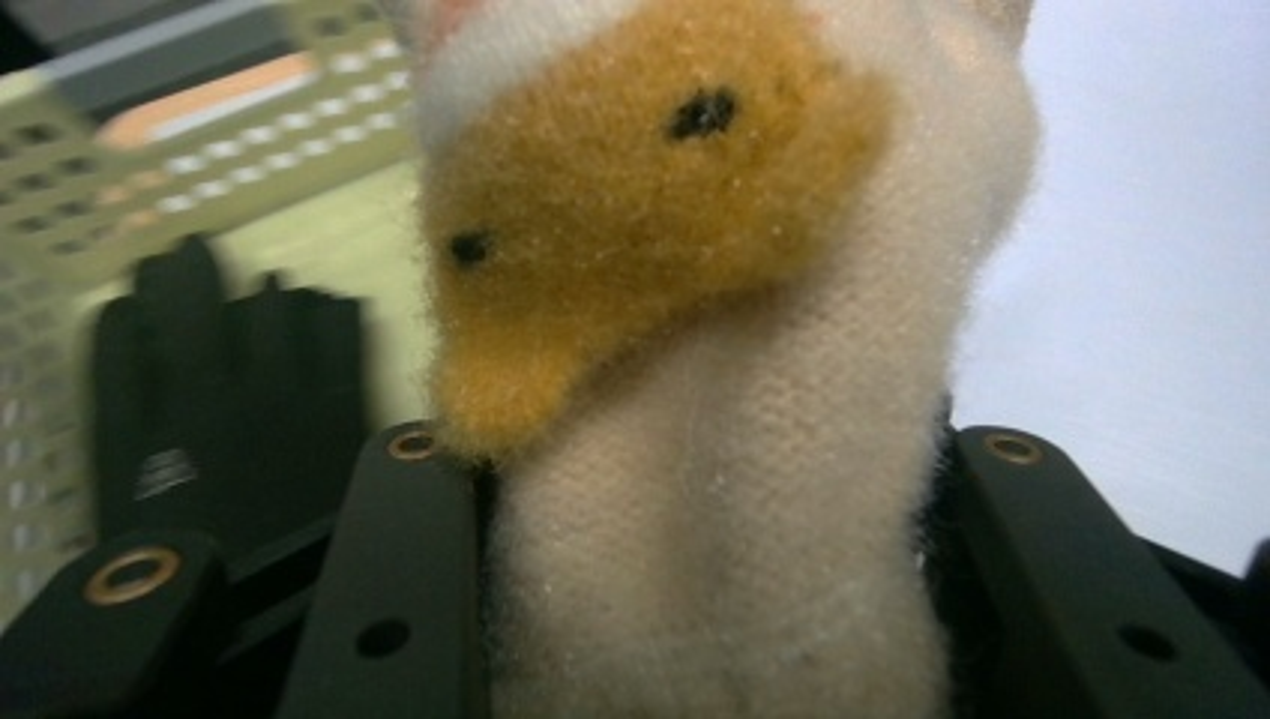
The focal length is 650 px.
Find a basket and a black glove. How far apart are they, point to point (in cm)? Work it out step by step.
Basket: at (226, 136), depth: about 24.8 cm
Black glove: at (226, 372), depth: about 22.5 cm
Gap across the image: about 9.2 cm
Depth gap = 24.8 - 22.5 = 2.3 cm
Total distance = sqrt(gap across the image^2 + depth gap^2) = sqrt(9.2^2 + 2.3^2) = 9.5 cm
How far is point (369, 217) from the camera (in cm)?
27.6
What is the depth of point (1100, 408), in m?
0.241
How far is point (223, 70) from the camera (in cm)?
31.4
